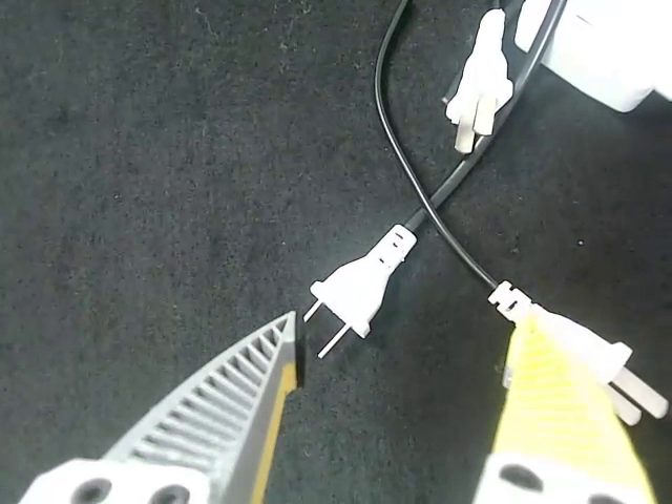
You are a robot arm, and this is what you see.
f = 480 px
What distance is there between the spot at pixel (607, 110) and the loose plug at (352, 299), in inches?
4.4 inches
what depth is the loose plug at (352, 299) at
I need it in inches.
6.2 inches
If you measured from the camera, how much farther would the spot at pixel (399, 332) be than the spot at pixel (86, 474), in inches?
3.7 inches
